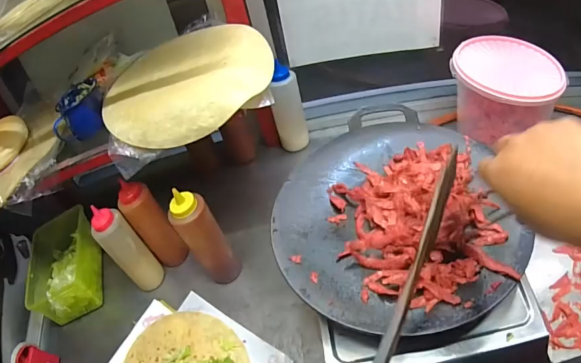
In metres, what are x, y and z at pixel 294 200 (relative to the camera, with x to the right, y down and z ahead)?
(0.005, 0.025, 0.561)

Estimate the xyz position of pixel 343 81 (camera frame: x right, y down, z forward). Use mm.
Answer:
(128, -261, 1042)

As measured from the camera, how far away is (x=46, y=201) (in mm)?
1226

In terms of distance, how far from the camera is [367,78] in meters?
1.011

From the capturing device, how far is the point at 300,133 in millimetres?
857

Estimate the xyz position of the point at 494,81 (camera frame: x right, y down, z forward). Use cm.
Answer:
(33.0, -18.2, 62.1)

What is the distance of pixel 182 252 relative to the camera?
0.737 meters

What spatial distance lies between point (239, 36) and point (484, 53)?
0.429 meters

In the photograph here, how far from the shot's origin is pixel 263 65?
0.563 meters

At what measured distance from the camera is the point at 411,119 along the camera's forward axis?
2.045 feet

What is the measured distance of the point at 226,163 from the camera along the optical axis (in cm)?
88.8

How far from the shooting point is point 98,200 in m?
1.232

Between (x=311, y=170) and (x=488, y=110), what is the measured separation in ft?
1.214

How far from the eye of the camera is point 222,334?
616 millimetres
